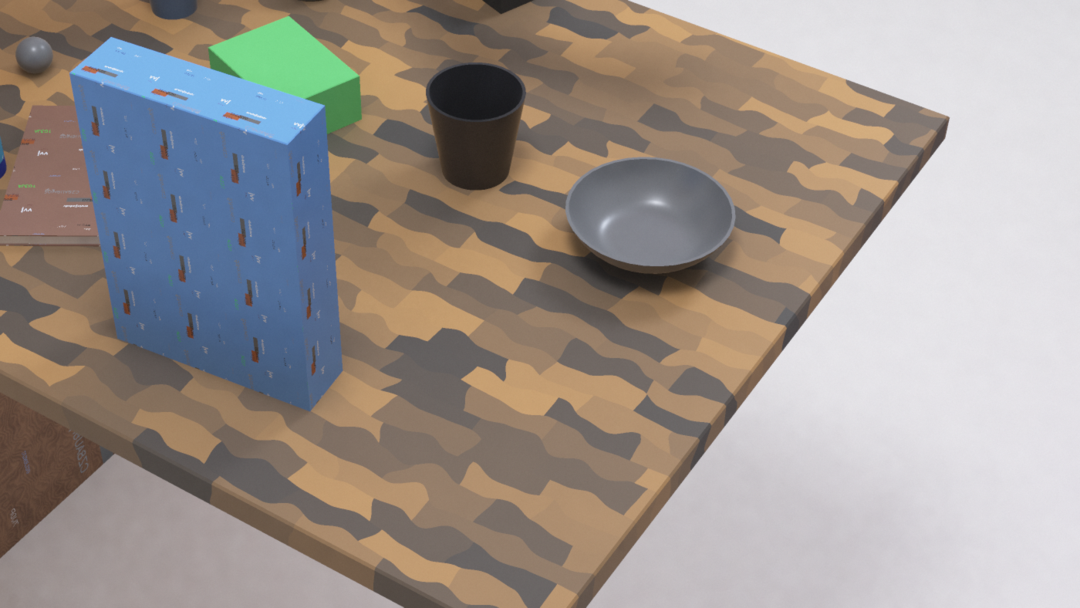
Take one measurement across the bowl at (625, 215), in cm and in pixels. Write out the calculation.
Actual size ≈ 14.9 cm
Endpoints: (566, 215), (734, 215)
Size in the image = 734 - 566 = 168 px
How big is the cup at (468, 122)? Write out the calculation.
Actual size ≈ 11.6 cm
Endpoints: (455, 185), (482, 62)
Size in the image = sqrt((482 - 455)^2 + (185 - 62)^2) = 126 px
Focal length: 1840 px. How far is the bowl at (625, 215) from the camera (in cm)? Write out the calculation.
Depth = focal length * actual size / size in the image = 1840 * 14.9 / 168 = 163.2 cm
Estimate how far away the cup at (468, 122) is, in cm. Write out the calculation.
Depth = focal length * actual size / size in the image = 1840 * 11.6 / 126 = 169.4 cm
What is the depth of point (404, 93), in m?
1.800
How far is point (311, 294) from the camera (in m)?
1.413
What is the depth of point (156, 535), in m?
2.502
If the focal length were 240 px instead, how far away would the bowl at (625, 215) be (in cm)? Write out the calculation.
Depth = focal length * actual size / size in the image = 240 * 14.9 / 168 = 21.3 cm
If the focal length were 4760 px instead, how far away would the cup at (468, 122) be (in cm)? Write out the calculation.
Depth = focal length * actual size / size in the image = 4760 * 11.6 / 126 = 438.2 cm
